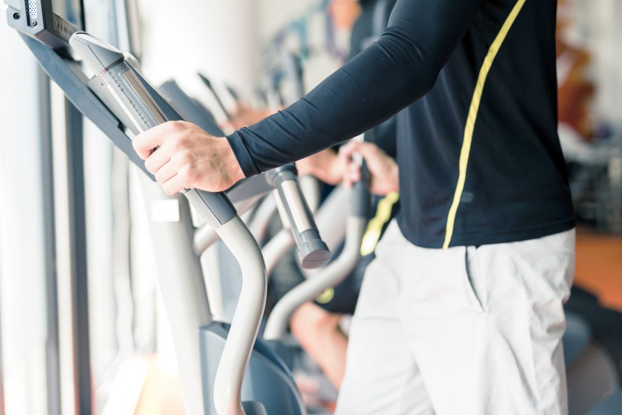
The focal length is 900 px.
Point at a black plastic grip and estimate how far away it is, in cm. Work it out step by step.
Position in the image: (300, 217)
Edges: (280, 168), (318, 266)
Apparent size = sqrt((318 - 280)^2 + (266 - 168)^2) = 105 px
Physical size: about 14.0 cm
Distance from the camera = focal length * physical size / apparent size = 900 * 14.0 / 105 = 120.0 cm
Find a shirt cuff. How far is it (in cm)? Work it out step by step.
Position in the image: (242, 154)
Edges: (232, 133), (253, 175)
Apparent size = sqrt((253 - 232)^2 + (175 - 133)^2) = 47 px
Physical size: about 5.4 cm
Distance from the camera = focal length * physical size / apparent size = 900 * 5.4 / 47 = 103.4 cm
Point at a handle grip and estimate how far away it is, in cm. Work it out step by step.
Position in the image: (143, 112)
Edges: (81, 32), (225, 223)
Apparent size = sqrt((225 - 81)^2 + (223 - 32)^2) = 239 px
Physical size: about 29.1 cm
Distance from the camera = focal length * physical size / apparent size = 900 * 29.1 / 239 = 109.6 cm
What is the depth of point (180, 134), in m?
1.05
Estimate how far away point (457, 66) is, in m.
1.21
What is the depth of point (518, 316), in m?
1.23
